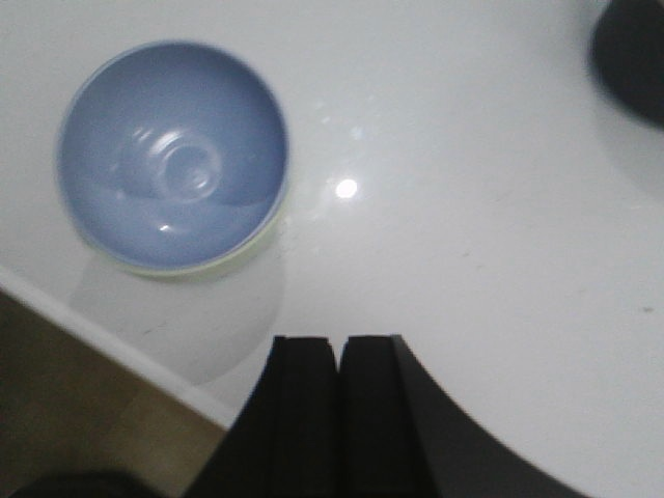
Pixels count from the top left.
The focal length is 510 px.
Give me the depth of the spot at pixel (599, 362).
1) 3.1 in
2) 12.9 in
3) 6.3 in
2) 12.9 in
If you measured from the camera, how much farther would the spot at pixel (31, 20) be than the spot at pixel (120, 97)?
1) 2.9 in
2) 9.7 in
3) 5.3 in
3) 5.3 in
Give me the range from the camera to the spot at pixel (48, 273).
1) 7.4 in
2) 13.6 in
2) 13.6 in
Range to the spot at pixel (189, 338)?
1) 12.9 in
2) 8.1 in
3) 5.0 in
1) 12.9 in
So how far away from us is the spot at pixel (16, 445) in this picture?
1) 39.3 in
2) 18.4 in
1) 39.3 in
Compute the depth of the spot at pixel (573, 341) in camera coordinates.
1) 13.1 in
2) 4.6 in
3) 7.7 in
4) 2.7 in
1) 13.1 in
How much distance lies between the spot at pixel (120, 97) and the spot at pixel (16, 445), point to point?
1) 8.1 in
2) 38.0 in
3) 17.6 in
2) 38.0 in
